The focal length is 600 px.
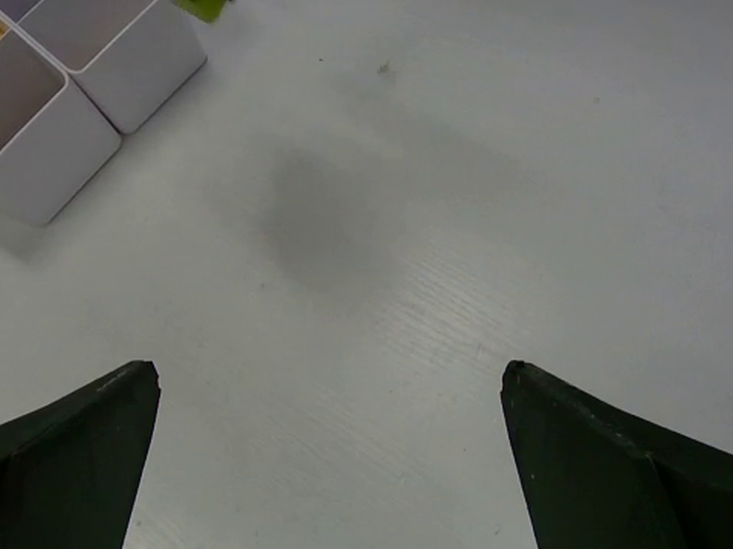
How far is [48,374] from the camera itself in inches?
14.77

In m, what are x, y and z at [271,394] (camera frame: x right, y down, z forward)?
(-0.056, 0.070, 0.349)

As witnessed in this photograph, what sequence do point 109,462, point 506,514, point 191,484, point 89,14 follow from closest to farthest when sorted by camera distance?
1. point 109,462
2. point 506,514
3. point 191,484
4. point 89,14

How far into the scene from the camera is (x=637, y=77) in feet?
1.305

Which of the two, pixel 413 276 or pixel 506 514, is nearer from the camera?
pixel 506 514

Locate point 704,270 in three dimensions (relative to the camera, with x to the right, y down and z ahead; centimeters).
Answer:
(18.6, -0.2, 34.3)

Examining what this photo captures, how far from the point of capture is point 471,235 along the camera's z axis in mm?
371

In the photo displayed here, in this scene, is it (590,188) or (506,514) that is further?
(590,188)

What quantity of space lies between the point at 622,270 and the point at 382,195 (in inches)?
5.85

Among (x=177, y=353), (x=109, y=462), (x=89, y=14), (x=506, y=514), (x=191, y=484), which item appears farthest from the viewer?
(x=89, y=14)

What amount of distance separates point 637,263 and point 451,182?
11.9cm

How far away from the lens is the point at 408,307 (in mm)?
359

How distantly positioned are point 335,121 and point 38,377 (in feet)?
0.858

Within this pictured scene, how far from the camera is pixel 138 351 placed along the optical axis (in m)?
0.372

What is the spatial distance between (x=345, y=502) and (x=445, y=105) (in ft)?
0.855

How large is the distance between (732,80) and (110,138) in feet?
1.355

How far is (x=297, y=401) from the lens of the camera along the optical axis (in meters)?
0.345

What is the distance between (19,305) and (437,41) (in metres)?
0.347

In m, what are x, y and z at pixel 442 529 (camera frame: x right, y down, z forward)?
(0.039, 0.132, 0.309)

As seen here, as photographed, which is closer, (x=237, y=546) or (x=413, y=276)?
(x=237, y=546)

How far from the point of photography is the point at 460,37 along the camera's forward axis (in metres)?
0.432

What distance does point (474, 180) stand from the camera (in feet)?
1.264

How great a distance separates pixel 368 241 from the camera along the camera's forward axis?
380 mm
